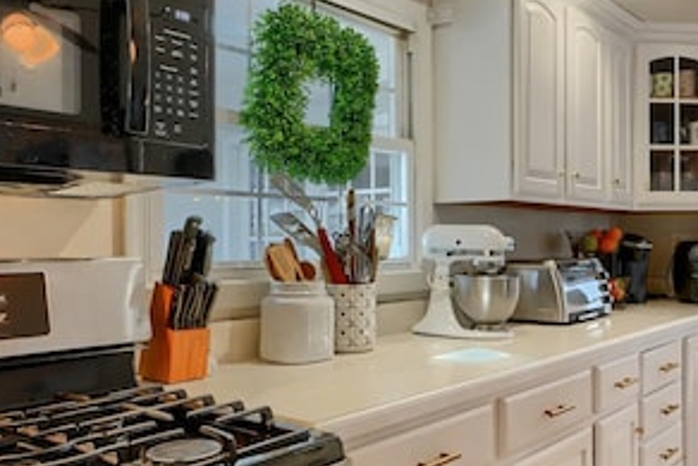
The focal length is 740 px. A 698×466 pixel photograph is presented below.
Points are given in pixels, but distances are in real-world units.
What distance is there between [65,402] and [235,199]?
893 mm

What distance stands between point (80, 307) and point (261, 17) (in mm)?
946

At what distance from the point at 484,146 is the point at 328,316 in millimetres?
949

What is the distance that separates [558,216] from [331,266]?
153cm

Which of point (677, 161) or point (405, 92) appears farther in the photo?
point (677, 161)

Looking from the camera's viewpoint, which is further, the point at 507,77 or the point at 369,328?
the point at 507,77

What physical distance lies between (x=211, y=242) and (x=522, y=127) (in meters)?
1.26

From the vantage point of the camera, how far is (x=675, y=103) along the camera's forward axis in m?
3.17

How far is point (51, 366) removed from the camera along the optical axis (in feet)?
4.29

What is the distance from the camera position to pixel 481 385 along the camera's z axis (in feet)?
4.98

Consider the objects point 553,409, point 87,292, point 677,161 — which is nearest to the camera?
point 87,292

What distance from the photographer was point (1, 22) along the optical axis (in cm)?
106

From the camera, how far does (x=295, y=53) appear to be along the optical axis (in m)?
1.94

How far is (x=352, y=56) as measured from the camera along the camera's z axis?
2.07m

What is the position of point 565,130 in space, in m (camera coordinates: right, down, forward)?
(0.80, -0.38, 2.65)

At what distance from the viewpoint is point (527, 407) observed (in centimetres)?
168

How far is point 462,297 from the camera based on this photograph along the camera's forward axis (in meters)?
2.26

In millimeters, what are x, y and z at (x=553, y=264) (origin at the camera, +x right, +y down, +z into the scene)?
(717, 109, 2502)

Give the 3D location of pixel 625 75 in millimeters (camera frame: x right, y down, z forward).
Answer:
(1199, -681, 3091)

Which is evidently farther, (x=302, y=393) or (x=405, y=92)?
(x=405, y=92)

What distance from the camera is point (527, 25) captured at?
243cm

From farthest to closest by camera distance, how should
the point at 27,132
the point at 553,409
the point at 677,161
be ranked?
the point at 677,161 > the point at 553,409 > the point at 27,132

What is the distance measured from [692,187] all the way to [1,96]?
9.56 ft
